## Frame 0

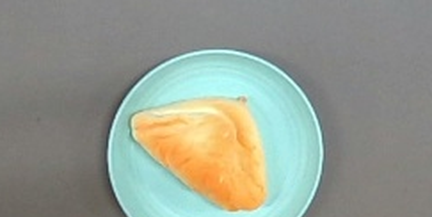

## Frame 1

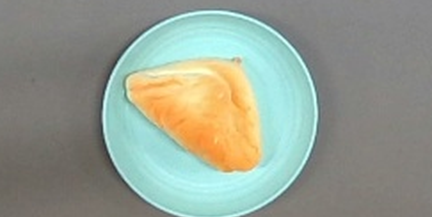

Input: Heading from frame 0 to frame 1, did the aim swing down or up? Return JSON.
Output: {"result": "down"}
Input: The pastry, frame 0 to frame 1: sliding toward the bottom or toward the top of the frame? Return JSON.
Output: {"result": "toward the top"}
